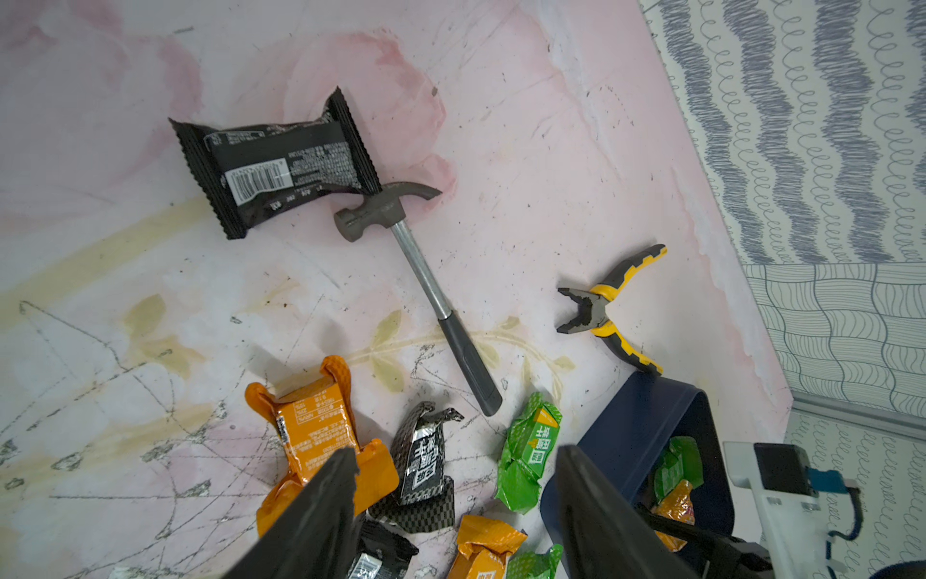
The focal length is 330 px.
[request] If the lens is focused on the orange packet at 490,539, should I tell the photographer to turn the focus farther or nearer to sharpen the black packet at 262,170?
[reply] Nearer.
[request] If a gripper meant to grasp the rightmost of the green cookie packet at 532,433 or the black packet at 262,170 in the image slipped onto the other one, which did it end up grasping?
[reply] The black packet.
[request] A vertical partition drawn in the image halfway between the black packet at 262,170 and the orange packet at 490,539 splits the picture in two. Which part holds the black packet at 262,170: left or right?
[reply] Left.
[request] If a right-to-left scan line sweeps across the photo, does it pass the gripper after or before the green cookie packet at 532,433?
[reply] After.
